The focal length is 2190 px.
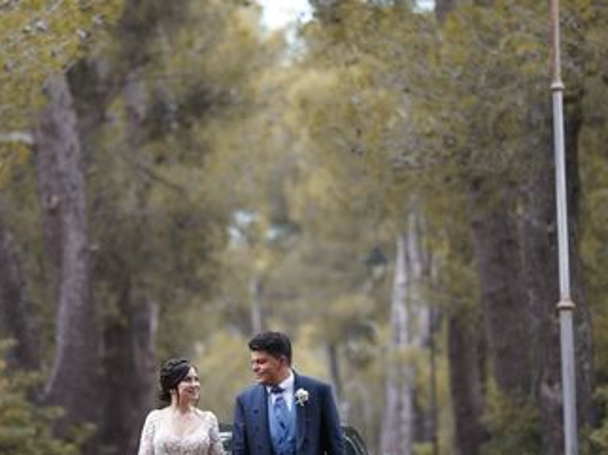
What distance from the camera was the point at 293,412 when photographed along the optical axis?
13582 mm

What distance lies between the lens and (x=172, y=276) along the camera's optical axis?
41586 mm

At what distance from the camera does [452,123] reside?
2662 cm

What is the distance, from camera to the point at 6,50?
23183mm

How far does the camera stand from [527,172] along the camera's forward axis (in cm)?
2707

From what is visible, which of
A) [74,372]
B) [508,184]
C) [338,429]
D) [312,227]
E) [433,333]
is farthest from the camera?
[312,227]

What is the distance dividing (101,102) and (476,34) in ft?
48.9

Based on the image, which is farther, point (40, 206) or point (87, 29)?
point (40, 206)

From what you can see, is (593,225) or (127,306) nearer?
(593,225)

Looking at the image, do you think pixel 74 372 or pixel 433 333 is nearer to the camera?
pixel 74 372

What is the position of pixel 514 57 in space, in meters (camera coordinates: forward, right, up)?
(25.61, 2.44, 1.97)

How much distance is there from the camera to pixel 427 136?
88.3 ft

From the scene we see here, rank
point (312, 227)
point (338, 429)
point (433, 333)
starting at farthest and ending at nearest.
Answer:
1. point (312, 227)
2. point (433, 333)
3. point (338, 429)

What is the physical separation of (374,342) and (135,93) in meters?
38.7

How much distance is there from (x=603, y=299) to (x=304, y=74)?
38136 mm

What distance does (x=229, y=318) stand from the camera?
259 feet

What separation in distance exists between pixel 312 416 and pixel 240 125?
35974 millimetres

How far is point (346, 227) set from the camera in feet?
230

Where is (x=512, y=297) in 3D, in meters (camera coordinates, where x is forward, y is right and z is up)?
(32.51, 3.08, -1.03)

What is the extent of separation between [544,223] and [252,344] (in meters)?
12.8

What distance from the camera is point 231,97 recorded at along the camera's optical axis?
42.2 meters

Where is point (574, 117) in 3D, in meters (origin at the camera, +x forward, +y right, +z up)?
(26.02, 3.19, 1.29)

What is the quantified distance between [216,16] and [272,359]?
3055cm
